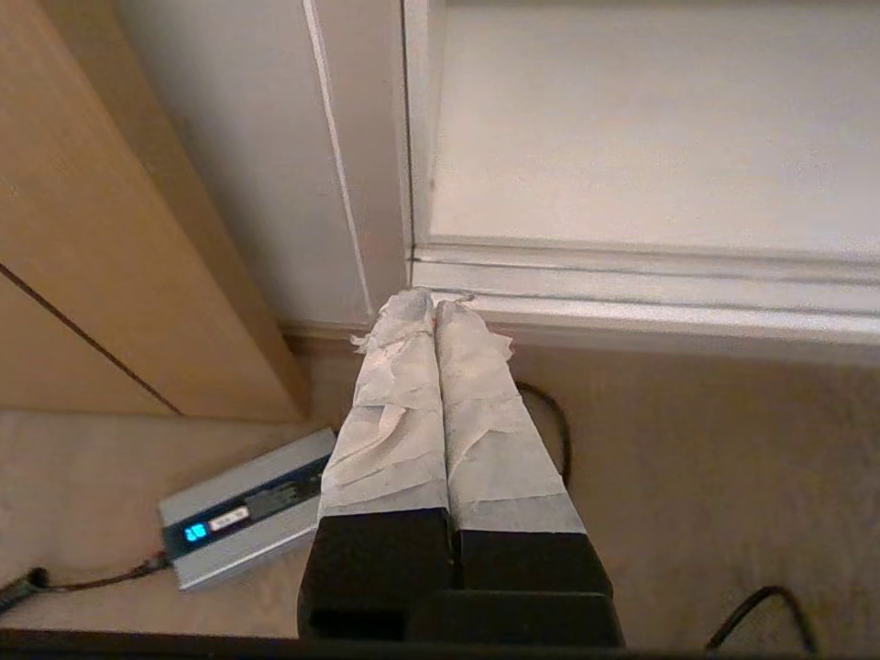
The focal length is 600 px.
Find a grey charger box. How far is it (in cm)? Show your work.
Pixel: (241, 516)
Opposite edges: (237, 467), (276, 555)
Apparent span = √((276 − 237)² + (555 − 467)²) = 96 px
Real span ≈ 10.3 cm
Depth = focal length × real span ÷ apparent span = 600 × 10.3 ÷ 96 = 64.4 cm
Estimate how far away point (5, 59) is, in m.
0.258
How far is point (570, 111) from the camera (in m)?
0.793
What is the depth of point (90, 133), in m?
0.294
